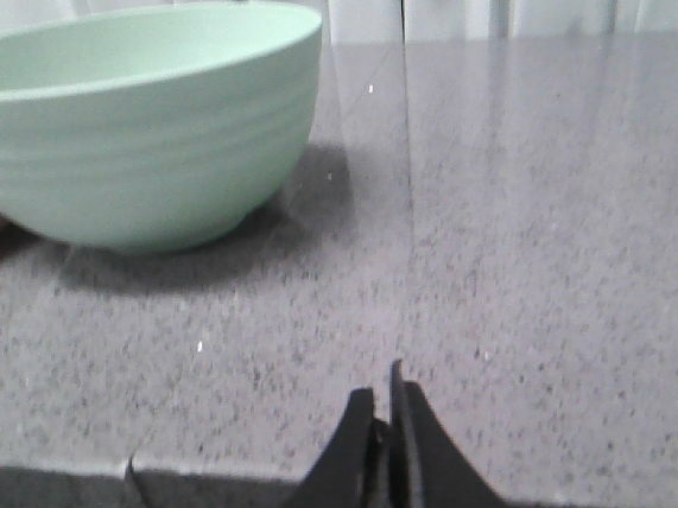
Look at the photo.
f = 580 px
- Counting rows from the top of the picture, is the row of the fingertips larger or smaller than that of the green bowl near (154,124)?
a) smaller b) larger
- b
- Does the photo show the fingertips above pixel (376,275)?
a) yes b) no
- b
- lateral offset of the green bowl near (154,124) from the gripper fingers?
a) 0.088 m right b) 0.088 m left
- b
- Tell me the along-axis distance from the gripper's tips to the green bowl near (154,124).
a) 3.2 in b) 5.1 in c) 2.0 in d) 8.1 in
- b
